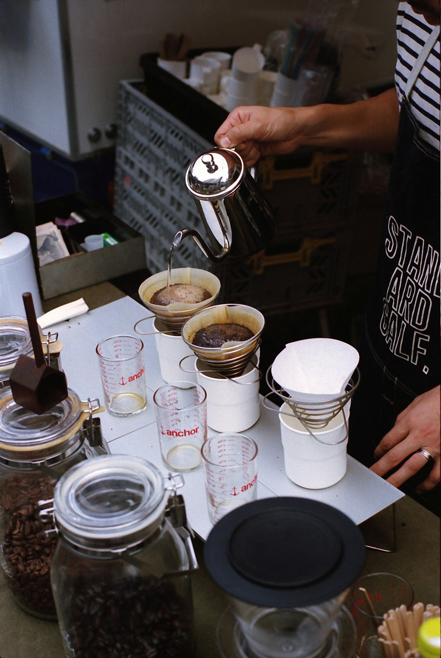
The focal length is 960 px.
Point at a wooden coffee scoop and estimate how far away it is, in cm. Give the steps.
Position in the image: (35, 372)
Endpoints: (26, 292), (41, 413)
Size in pixels = sqrt((41 - 26)**2 + (413 - 292)**2) = 122 px
Physical size ~ 11.9 cm
Depth = focal length * physical size / size in pixels = 960 * 11.9 / 122 = 93.6 cm
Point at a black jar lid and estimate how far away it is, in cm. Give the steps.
Position in the image: (284, 552)
Endpoints: (204, 553), (365, 551)
Size in pixels = sqrt((365 - 204)**2 + (553 - 551)**2) = 161 px
Physical size ~ 12.7 cm
Depth = focal length * physical size / size in pixels = 960 * 12.7 / 161 = 75.7 cm
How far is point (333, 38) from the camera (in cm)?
198.7
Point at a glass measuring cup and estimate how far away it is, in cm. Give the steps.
Position in the image: (229, 473)
Endpoints: (218, 520), (233, 433)
Size in pixels = sqrt((233 - 218)**2 + (520 - 433)**2) = 88 px
Physical size ~ 8.9 cm
Depth = focal length * physical size / size in pixels = 960 * 8.9 / 88 = 97.1 cm
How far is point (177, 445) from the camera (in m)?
1.084
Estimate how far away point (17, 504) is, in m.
0.943
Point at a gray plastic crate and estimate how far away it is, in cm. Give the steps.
Position in the image: (176, 210)
Endpoints: (116, 149), (343, 269)
Size in pixels = sqrt((343 - 116)**2 + (269 - 149)**2) = 257 px
Physical size ~ 53.9 cm
Depth = focal length * physical size / size in pixels = 960 * 53.9 / 257 = 201.3 cm
